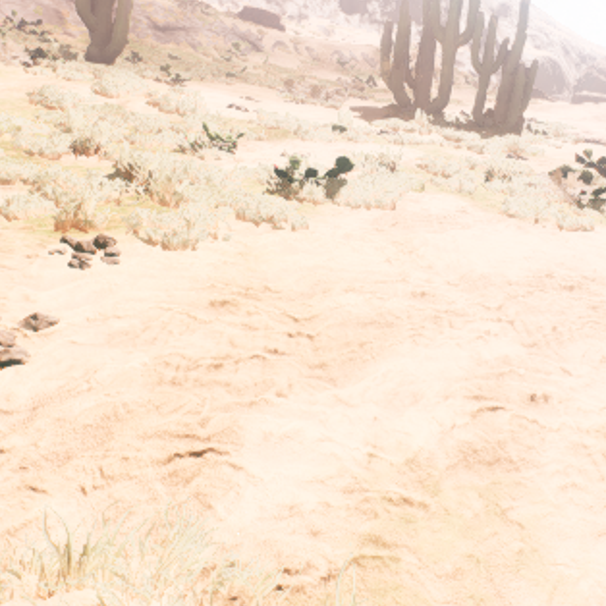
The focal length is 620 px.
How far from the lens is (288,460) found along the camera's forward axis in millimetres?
2685

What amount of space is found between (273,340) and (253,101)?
39.8ft

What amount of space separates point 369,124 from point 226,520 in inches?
485

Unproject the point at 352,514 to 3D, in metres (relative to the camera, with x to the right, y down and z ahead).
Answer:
(0.20, 0.74, 2.39)

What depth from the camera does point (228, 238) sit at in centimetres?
518

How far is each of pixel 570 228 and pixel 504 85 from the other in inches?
388

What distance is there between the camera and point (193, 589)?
6.62ft

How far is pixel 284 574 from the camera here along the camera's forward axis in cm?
214

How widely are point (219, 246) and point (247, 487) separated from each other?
2.76 metres

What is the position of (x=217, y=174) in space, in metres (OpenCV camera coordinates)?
(-0.92, -1.47, 6.98)

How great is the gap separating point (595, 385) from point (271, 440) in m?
1.88

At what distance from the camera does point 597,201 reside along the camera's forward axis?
7.98 metres

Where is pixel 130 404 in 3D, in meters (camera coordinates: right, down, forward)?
(-0.72, 0.40, 2.94)

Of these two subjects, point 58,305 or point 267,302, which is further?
point 267,302

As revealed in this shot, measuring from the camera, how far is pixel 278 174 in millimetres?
6972

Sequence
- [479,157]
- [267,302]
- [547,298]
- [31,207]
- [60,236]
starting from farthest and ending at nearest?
[479,157] → [31,207] → [60,236] → [547,298] → [267,302]

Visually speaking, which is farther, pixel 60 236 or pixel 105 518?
pixel 60 236

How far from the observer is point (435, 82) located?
95.1 ft

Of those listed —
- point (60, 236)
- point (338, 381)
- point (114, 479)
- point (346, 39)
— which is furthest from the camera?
point (346, 39)

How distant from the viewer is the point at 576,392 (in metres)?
3.30

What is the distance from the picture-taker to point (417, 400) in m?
3.15

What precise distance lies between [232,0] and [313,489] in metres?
43.9

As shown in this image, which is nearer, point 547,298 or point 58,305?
point 58,305
